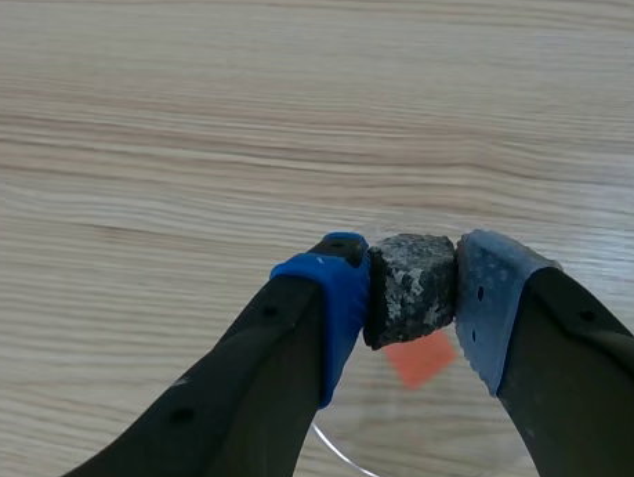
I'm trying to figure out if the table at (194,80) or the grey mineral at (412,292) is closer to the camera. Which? The grey mineral.
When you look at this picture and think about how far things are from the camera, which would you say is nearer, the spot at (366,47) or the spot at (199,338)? The spot at (199,338).
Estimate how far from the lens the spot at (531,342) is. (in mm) 108 millimeters.
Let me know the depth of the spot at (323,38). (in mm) 247 millimeters.
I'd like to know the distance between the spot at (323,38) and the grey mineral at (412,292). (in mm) 153 millimeters.
